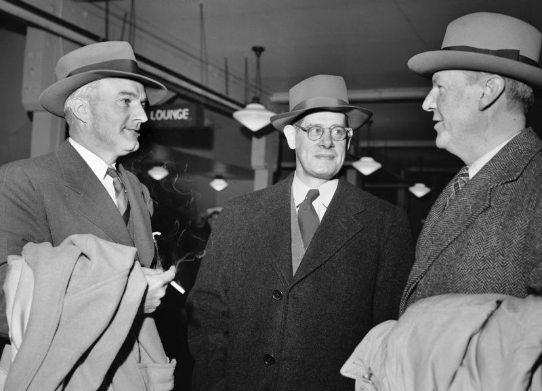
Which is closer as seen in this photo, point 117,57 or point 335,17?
point 117,57

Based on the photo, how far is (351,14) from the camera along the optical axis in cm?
718

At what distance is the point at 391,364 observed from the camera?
56.3 inches

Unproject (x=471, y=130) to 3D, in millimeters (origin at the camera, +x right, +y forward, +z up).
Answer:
(704, 1788, 227)

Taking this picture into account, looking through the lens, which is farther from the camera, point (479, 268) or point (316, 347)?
point (316, 347)

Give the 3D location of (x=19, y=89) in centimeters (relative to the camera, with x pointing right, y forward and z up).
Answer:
(-383, 778, 162)

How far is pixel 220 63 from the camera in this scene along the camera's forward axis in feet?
32.6

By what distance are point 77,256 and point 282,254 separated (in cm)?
103

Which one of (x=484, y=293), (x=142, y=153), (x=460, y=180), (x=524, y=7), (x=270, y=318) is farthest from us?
(x=524, y=7)

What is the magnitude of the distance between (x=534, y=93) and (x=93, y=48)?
1739mm

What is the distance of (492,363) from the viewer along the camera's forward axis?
1303mm

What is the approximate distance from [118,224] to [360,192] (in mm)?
1196

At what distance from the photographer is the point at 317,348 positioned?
2232 millimetres

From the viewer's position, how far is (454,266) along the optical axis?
65.7 inches

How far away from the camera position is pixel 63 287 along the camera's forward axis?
153 centimetres

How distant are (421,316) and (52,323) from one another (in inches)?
42.2

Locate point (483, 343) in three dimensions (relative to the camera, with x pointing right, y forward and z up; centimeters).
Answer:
(55, 133, -39)

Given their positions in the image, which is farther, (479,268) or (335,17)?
(335,17)

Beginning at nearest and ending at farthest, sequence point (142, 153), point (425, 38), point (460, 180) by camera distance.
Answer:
point (460, 180) → point (142, 153) → point (425, 38)

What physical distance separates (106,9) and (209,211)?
4.47 metres

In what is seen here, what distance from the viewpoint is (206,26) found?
7.84 metres

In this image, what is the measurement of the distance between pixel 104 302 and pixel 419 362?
0.94 m

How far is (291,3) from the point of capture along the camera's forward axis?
269 inches
